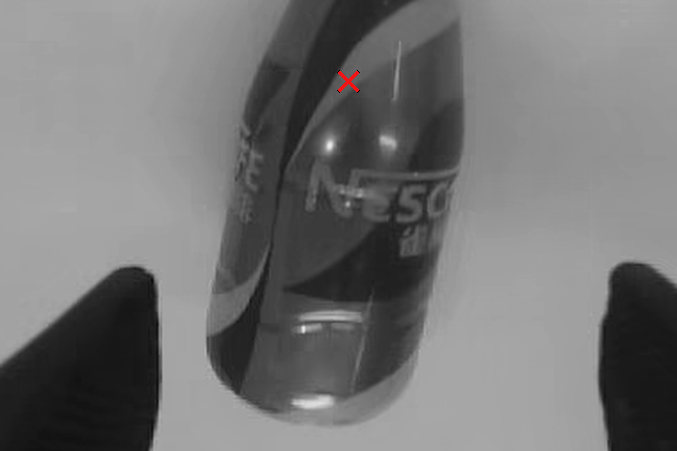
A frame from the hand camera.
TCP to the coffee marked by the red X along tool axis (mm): 86
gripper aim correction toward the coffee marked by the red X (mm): 6 to the left and 5 up
